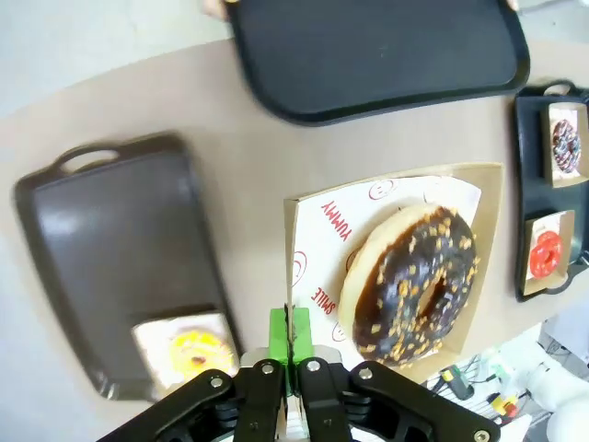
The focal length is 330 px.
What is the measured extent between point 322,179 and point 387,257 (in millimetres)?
299

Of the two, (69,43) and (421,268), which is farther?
(69,43)

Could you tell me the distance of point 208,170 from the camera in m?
0.405

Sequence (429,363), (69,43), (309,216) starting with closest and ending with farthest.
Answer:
(309,216)
(429,363)
(69,43)

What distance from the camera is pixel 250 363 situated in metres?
0.109

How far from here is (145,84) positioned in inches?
14.32

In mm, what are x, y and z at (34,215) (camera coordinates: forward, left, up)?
(378, 378, 14)

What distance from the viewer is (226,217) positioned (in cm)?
42.4

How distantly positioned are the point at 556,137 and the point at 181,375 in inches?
27.73

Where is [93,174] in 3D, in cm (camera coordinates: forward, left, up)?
(38.1, 26.5, 6.7)

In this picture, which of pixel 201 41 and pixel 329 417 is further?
pixel 201 41

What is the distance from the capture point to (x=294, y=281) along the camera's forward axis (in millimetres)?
136

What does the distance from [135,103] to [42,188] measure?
18.4 centimetres

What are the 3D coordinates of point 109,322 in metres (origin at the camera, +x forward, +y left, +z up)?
(0.439, 0.281, -0.148)

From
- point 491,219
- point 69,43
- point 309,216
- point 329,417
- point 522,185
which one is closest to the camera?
point 329,417

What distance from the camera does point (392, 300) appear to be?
0.140m

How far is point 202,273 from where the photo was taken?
1.429 feet

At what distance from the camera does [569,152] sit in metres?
0.425

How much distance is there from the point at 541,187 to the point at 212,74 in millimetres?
563

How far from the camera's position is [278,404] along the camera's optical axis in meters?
0.085

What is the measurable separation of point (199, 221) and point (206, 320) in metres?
0.138

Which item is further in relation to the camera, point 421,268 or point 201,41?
point 201,41

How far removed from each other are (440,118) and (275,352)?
42.7 centimetres
